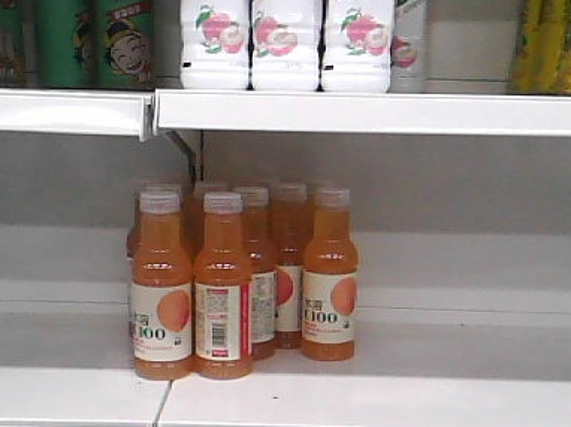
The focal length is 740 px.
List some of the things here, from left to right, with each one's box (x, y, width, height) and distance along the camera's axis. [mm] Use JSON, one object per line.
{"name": "orange juice bottle", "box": [130, 191, 63, 190], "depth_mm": 762}
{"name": "orange juice bottle", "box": [194, 193, 59, 186], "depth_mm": 764}
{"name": "orange juice bottle", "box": [235, 187, 42, 174], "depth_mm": 821}
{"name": "orange juice bottle", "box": [271, 182, 38, 167], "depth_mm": 863}
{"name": "orange juice bottle", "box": [302, 188, 57, 173], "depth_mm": 828}

